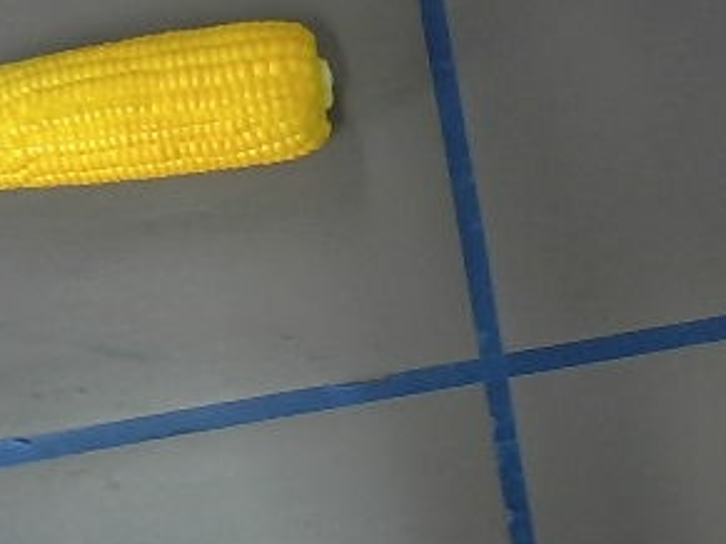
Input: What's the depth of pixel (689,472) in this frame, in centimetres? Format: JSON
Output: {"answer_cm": 45.9}
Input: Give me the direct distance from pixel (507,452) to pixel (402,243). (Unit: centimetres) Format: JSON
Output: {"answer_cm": 9.4}
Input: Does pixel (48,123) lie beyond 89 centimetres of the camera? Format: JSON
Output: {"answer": false}
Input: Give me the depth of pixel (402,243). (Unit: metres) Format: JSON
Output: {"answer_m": 0.457}
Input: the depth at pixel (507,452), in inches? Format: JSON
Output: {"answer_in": 18.0}
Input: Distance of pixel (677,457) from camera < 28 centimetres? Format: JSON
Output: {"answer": false}
